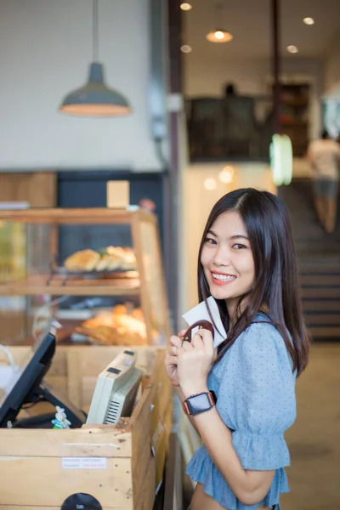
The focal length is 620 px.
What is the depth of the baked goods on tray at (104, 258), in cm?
329.1
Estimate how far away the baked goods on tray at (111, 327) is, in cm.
319.7
